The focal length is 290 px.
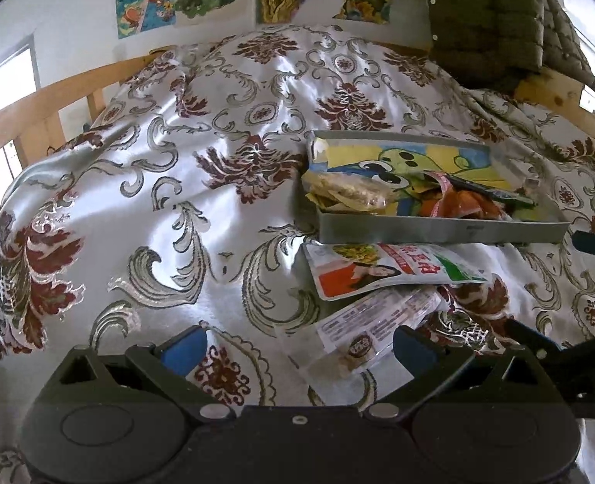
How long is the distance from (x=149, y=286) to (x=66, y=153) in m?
0.278

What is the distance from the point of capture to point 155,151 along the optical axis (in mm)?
311

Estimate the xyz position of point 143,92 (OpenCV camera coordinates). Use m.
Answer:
(-0.342, -0.339, 0.516)

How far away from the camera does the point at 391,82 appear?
2.005 feet

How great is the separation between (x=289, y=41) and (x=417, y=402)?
80.0 centimetres

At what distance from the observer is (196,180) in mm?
314

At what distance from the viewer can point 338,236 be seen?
0.917 feet

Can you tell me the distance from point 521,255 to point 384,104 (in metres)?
0.457

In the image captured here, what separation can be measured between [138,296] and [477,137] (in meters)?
0.729

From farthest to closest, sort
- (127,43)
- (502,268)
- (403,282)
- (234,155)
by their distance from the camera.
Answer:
(127,43) > (234,155) > (502,268) > (403,282)

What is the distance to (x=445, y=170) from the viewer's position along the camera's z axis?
425mm

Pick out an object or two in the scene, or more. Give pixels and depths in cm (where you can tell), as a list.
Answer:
- clear cracker pack (351, 191)
- grey tray (432, 226): 26.8 cm
- orange packet (459, 206): 27.4 cm
- white label (366, 332): 16.5 cm
- wooden rail (46, 100)
- dark flat packet (490, 193): 28.9 cm

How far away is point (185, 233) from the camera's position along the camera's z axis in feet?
0.740

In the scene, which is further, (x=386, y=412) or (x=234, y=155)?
(x=234, y=155)

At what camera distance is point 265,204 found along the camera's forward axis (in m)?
0.294

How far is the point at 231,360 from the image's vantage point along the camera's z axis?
6.63 inches

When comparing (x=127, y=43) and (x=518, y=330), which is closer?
(x=518, y=330)

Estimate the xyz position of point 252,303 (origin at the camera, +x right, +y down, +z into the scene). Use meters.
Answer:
(-0.034, 0.046, 0.213)
